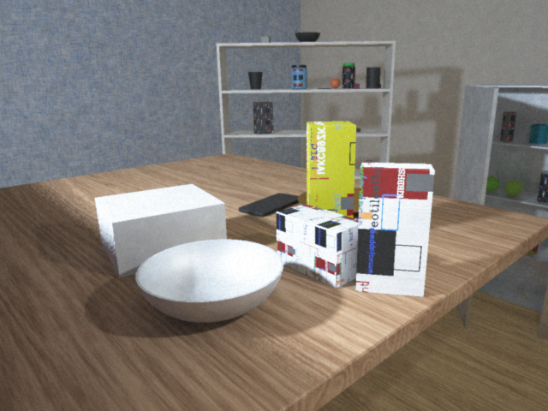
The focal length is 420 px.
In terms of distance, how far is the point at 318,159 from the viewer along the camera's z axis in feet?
2.21

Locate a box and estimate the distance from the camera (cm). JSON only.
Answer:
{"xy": [157, 223], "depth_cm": 62.5}

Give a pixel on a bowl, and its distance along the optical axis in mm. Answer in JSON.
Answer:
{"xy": [210, 279], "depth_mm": 587}

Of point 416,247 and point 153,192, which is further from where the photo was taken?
point 153,192

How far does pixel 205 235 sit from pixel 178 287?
0.12m

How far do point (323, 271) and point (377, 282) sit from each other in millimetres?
74

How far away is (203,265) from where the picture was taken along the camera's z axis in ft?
1.96

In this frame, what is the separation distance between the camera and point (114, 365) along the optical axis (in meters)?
0.43

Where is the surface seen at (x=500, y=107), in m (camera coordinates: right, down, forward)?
(1.062, -0.460, 1.952)

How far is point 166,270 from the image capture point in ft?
1.87

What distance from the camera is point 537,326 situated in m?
1.74

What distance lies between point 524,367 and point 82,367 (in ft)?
5.22

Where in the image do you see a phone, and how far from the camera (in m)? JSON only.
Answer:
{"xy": [270, 205], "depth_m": 0.919}

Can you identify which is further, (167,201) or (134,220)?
(167,201)

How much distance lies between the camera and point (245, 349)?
44.7cm

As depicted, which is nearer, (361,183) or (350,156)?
(361,183)

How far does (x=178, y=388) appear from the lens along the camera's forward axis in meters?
0.40

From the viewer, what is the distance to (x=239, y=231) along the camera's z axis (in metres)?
0.79

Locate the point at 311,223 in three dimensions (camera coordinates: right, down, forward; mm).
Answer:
(51, 24, 582)

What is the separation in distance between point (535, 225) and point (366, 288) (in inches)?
17.32
